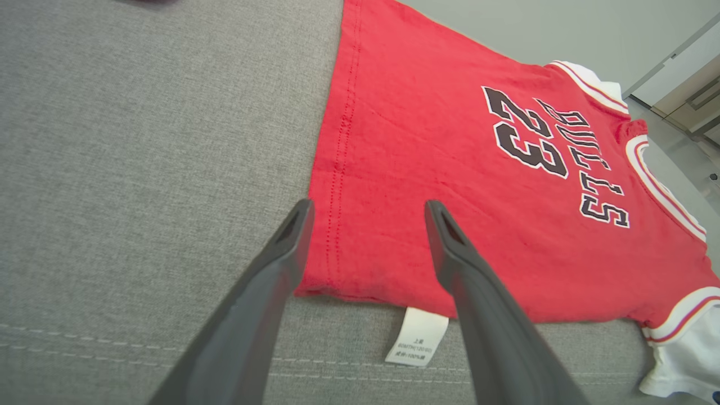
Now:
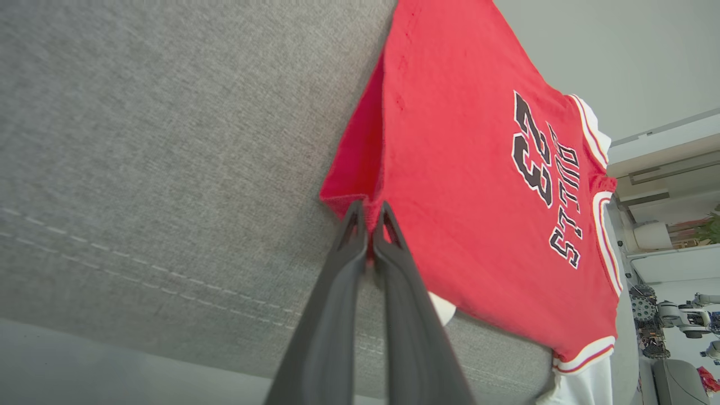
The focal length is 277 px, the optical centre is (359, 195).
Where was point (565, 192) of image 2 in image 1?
[582, 156]
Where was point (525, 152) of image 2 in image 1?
[513, 136]
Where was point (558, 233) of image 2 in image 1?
[588, 198]
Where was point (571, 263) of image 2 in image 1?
[619, 224]
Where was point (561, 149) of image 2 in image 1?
[562, 116]
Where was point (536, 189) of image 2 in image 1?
[541, 166]
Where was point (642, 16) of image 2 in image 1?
out of view
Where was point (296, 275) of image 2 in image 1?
[313, 325]
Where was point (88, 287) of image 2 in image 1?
[153, 380]
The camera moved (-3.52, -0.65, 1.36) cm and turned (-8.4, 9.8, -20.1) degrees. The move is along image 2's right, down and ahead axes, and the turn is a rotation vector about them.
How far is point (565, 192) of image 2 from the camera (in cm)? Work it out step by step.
Same point in image 1: (582, 156)
Lens distortion: small
With the camera's turn undone = (582, 156) rotated by (8.4, -9.8, 20.1) degrees = (522, 185)
Parallax in x = 522 - 565 = -43 px
Pixels from centre = 522 - 359 = 163 px
Depth = (focal length * move right - pixels from centre * move ahead) / parallax = (277 * (-3.52) - 163 * 1.36) / (-43) = (-975.04 - 221.68) / (-43) = -1196.72 / (-43) = 27.8 cm
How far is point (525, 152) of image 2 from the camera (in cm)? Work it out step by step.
Same point in image 1: (513, 136)
Lens distortion: small
With the camera's turn undone = (513, 136) rotated by (8.4, -9.8, 20.1) degrees = (477, 146)
Parallax in x = 477 - 525 = -48 px
Pixels from centre = 477 - 359 = 118 px
Depth = (focal length * move right - pixels from centre * move ahead) / parallax = (277 * (-3.52) - 118 * 1.36) / (-48) = (-975.04 - 160.48) / (-48) = -1135.52 / (-48) = 23.7 cm
